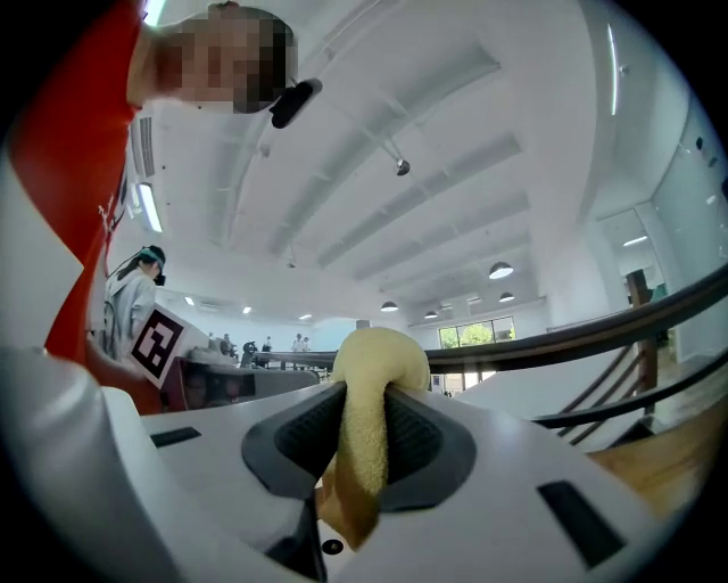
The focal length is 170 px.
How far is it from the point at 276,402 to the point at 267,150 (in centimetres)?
301.4

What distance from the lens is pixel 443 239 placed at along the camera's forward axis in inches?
161.92

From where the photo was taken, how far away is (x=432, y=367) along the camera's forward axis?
500 mm

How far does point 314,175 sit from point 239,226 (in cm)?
204.1

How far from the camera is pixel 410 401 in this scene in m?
0.078

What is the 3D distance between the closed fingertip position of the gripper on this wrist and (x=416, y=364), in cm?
4.4

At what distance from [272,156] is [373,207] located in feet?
7.105

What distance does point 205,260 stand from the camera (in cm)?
346.0

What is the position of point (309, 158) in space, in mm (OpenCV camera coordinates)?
(-835, -2170, 2218)

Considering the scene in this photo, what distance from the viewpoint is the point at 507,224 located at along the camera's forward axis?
335.1 centimetres

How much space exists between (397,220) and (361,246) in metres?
1.280

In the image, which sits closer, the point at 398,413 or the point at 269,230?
the point at 398,413

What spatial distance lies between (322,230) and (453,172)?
3.096 meters

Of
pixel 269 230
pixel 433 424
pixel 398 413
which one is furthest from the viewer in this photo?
pixel 269 230

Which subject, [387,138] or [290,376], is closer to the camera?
[290,376]

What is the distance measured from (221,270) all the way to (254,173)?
2.917 meters

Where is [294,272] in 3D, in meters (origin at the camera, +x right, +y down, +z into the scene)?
(-2.095, -0.712, 4.978)

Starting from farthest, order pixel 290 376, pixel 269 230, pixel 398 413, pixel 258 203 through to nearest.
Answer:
1. pixel 269 230
2. pixel 258 203
3. pixel 290 376
4. pixel 398 413

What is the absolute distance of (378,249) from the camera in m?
4.746

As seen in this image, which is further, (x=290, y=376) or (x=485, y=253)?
(x=485, y=253)

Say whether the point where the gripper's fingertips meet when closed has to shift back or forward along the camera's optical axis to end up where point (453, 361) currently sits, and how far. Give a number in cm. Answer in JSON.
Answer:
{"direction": "forward", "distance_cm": 34.8}

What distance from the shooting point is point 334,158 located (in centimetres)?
228.2

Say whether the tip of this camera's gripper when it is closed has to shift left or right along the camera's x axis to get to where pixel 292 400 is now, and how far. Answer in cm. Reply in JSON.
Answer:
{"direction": "left", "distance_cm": 2.7}

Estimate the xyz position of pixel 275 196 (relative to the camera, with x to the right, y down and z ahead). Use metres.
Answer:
(-1.650, -1.892, 2.778)

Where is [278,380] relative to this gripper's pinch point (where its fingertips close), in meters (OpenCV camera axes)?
(-0.068, 0.022, 0.028)

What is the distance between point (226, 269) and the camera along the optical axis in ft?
12.570

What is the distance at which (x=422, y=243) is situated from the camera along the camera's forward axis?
4.471 meters
